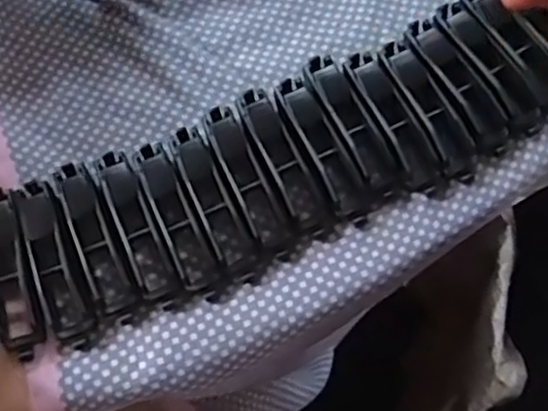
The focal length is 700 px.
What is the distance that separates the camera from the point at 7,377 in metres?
0.30

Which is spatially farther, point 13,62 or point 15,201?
point 13,62

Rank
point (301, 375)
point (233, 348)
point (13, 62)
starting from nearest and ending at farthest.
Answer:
point (233, 348) → point (13, 62) → point (301, 375)

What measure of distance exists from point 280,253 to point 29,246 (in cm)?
11.0

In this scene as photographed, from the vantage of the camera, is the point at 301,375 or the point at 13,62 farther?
the point at 301,375

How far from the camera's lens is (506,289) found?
1.875 feet

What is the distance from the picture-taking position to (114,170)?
0.32m

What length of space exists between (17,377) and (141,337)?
54 millimetres

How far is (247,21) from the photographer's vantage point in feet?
1.16

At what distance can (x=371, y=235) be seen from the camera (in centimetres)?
31.9

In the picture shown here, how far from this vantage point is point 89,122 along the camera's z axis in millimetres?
342

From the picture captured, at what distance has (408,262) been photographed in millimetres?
317

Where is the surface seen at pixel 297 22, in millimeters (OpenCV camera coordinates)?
(12, -95, 353)

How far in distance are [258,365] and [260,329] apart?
18 millimetres

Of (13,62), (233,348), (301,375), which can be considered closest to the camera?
(233,348)

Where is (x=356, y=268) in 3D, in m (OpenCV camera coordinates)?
(0.037, 0.028, 0.315)

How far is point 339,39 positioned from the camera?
350 mm

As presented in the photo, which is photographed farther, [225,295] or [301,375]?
[301,375]

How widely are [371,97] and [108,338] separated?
0.16 meters

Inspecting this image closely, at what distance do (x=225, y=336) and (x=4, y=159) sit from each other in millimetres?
136

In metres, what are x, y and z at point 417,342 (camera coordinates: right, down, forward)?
(0.195, 0.184, 0.958)

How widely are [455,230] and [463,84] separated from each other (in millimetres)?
70

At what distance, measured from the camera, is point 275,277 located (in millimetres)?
315
